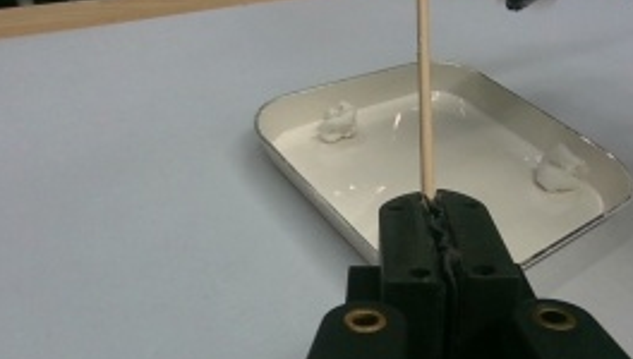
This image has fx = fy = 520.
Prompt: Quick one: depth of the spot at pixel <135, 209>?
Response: Depth: 23.9 cm.

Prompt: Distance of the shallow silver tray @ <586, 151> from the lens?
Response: The shallow silver tray @ <586, 151> sits about 26.5 cm away.

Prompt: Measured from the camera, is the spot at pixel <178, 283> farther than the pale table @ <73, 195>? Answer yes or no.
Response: no

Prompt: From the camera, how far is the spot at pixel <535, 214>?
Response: About 24.3 cm.

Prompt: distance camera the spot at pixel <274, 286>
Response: Looks like 20.7 cm.

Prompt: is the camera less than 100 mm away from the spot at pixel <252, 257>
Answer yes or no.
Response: no

